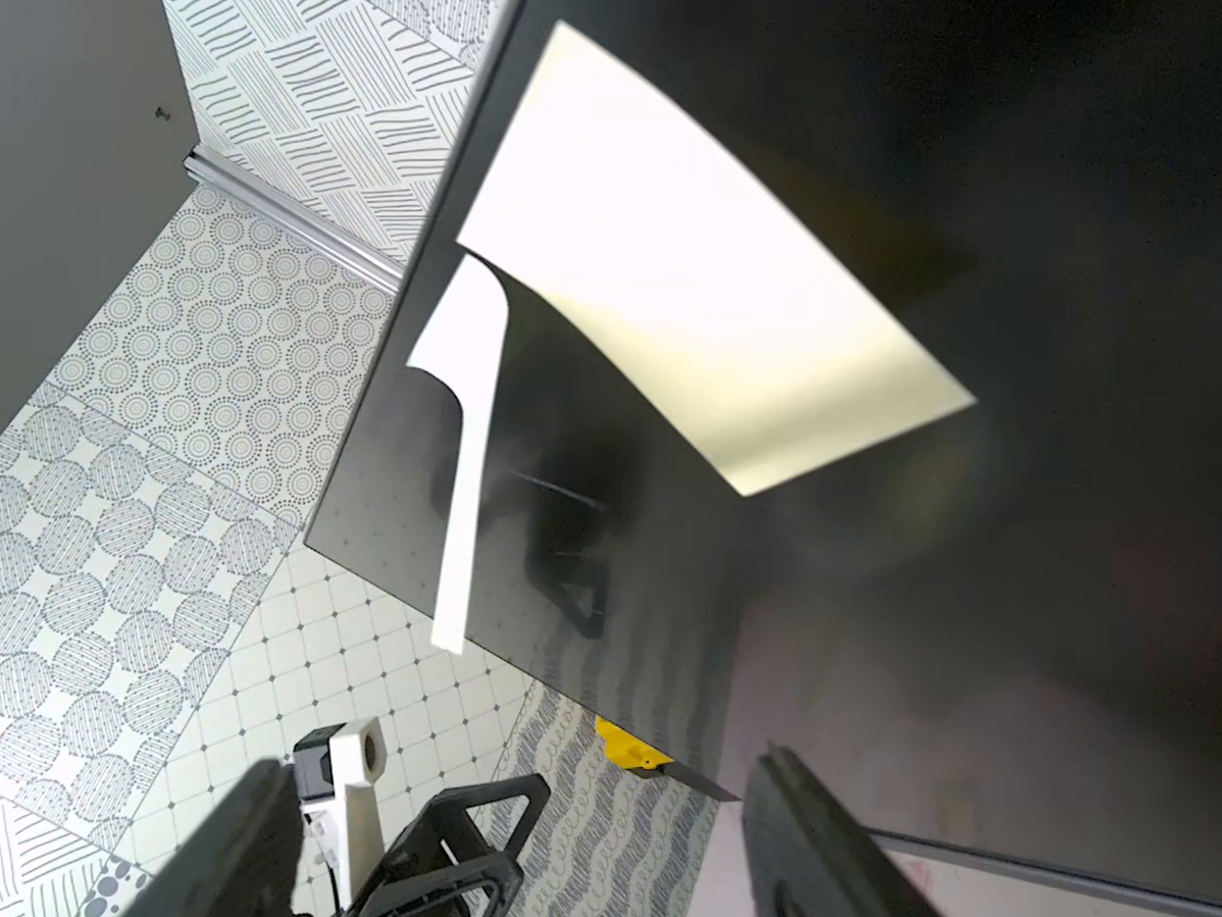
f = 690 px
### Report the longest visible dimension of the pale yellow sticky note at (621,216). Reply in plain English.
It's about 0.077 m long.

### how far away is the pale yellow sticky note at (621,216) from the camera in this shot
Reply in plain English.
That's 0.115 m.

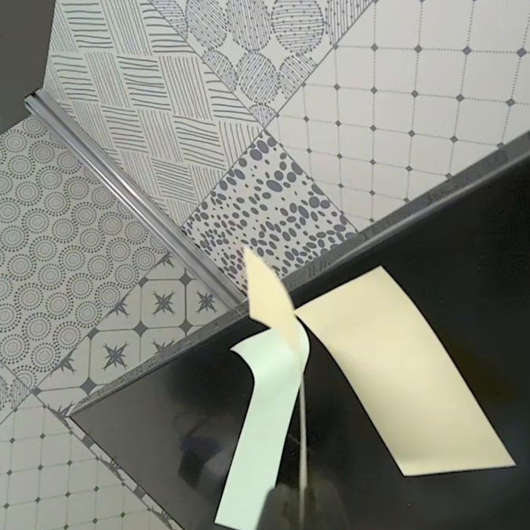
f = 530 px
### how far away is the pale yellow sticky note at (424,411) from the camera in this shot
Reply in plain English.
That's 0.194 m.

